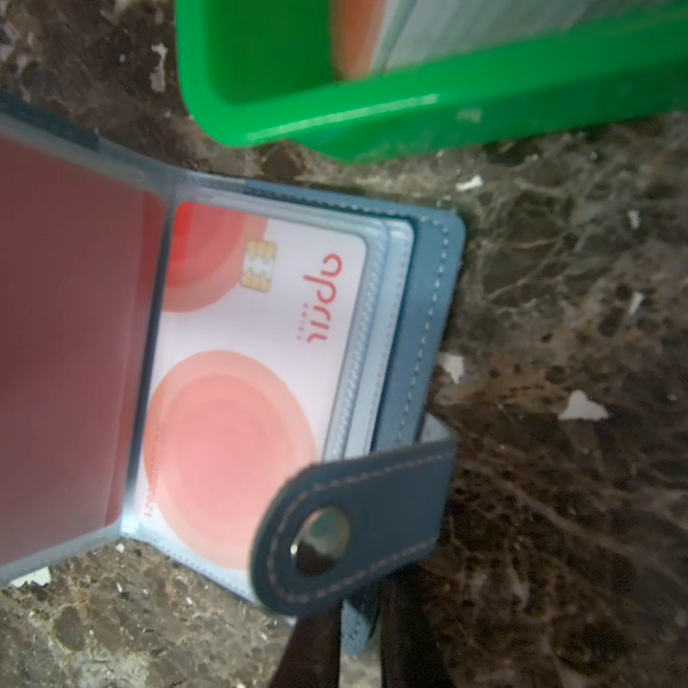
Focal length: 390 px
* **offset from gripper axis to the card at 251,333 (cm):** left 2.6, up 5.0
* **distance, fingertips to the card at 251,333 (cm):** 6.1
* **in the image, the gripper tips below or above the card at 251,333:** below
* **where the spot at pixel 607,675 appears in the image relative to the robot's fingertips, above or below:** below
